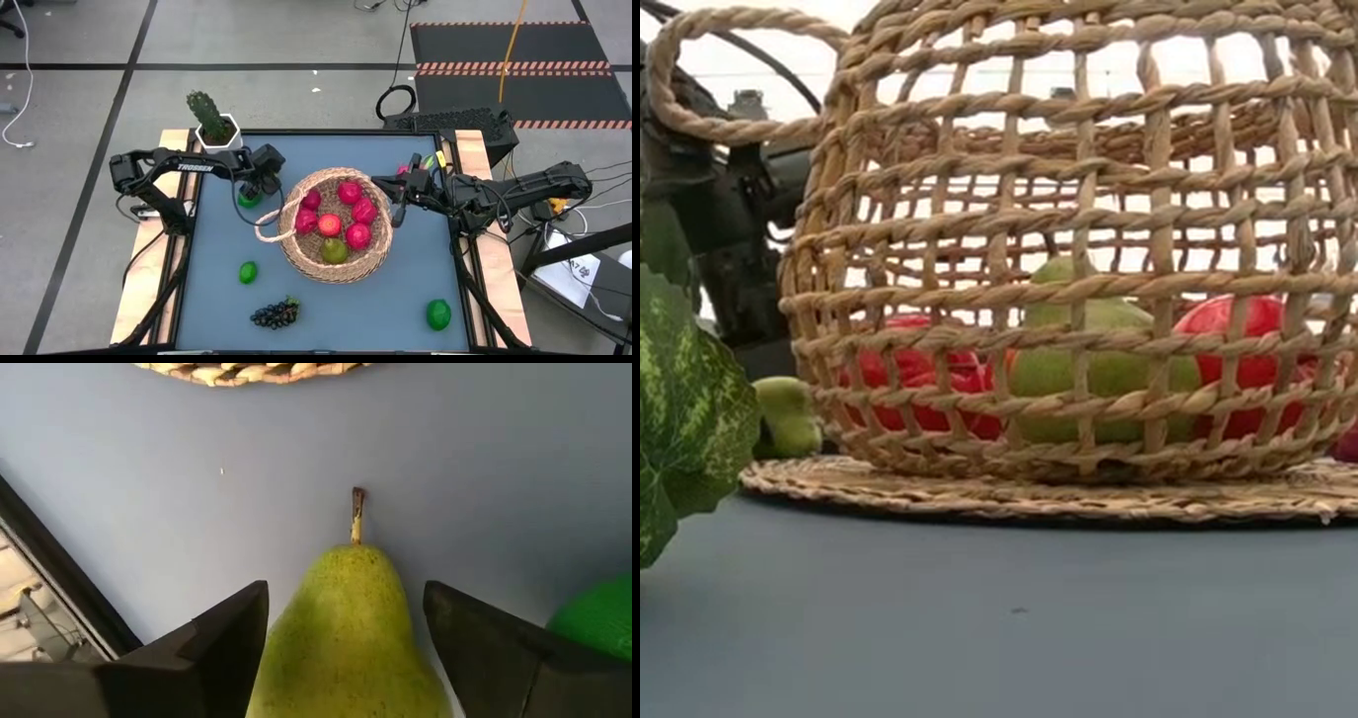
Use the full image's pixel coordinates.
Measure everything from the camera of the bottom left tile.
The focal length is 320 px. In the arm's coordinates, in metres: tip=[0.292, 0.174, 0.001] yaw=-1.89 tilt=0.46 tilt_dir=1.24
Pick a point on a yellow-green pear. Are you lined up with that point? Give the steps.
Yellow-green pear: at (351, 629)
Going straight down, the gripper lands at: (348, 599)
Gap right in the picture ~ 0.009 m
Gap up in the picture ~ 0.004 m
Picture right, in the arm's axes = (cos(yaw), sin(yaw)) = (cos(-1.89), sin(-1.89)) = (-0.314, -0.949)
Picture up, in the arm's axes = (-sin(yaw), cos(yaw)) = (0.949, -0.314)
Move = gap right * picture right + gap up * picture up = 0.009 * (-0.314, -0.949) + 0.004 * (0.949, -0.314) = (0.001, -0.010) m
New position = tip + move = (0.292, 0.174) + (0.001, -0.010) = (0.293, 0.164) m
Length of the move = sqrt(0.001**2 + (-0.010)**2) = 0.010 m
Lined up (within 0.02 m)? 0.010 < 0.02, so yes
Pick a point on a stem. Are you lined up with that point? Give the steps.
Stem: at (356, 511)
Going straight down, the gripper lands at: (348, 599)
Gap right in the picture ~ -0.001 m
Gap up in the picture ~ 0.028 m
Picture right, in the arm's axes = (cos(yaw), sin(yaw)) = (cos(-1.89), sin(-1.89)) = (-0.314, -0.949)
Picture up, in the arm's axes = (-sin(yaw), cos(yaw)) = (0.949, -0.314)
Move = gap right * picture right + gap up * picture up = -0.001 * (-0.314, -0.949) + 0.028 * (0.949, -0.314) = (0.027, -0.008) m
New position = tip + move = (0.292, 0.174) + (0.027, -0.008) = (0.319, 0.166) m
Length of the move = sqrt(0.027**2 + (-0.008)**2) = 0.028 m
Lined up (within 0.02 m)? 0.028 >= 0.02, so no
